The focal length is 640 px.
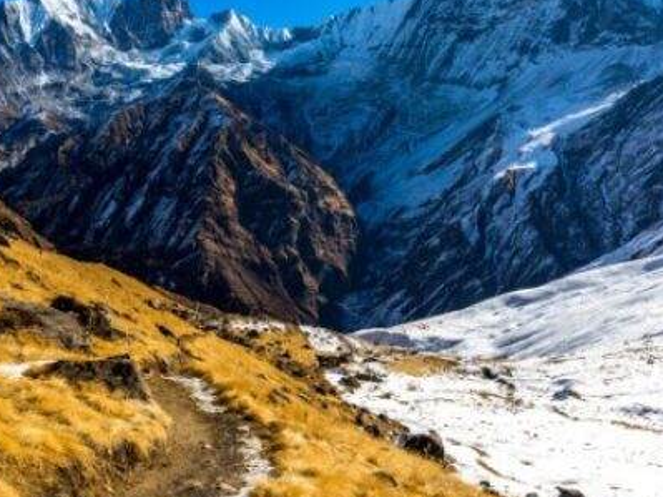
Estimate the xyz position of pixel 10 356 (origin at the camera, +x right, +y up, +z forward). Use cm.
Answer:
(-855, -287, 1587)

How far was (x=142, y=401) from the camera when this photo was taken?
1533 centimetres

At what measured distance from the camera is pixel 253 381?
31122 mm

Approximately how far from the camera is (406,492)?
14.3m

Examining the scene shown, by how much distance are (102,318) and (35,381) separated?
46.1 feet

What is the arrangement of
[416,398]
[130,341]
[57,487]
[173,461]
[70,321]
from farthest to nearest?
[416,398] → [130,341] → [70,321] → [173,461] → [57,487]

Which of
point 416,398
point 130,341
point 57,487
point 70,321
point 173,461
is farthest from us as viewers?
point 416,398

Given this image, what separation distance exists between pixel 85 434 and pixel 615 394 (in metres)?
72.3

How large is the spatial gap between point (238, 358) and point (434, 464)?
21491 mm

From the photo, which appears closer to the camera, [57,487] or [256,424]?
[57,487]

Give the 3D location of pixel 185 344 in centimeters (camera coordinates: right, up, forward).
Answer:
(-922, -611, 3881)

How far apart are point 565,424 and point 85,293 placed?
1623 inches

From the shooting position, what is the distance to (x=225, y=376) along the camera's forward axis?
86.0ft

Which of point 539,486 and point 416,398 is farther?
point 416,398

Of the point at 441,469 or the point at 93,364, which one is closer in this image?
the point at 93,364

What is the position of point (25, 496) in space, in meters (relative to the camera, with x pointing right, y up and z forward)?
(-4.32, -3.50, 8.22)

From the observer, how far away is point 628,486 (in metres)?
32.4

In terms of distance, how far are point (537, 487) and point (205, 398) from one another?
17074 millimetres

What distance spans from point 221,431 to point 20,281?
27606 mm

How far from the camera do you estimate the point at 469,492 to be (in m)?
18.3

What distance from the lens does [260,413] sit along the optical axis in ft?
62.9

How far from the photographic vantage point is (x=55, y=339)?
1951cm

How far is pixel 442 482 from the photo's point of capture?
1850 cm
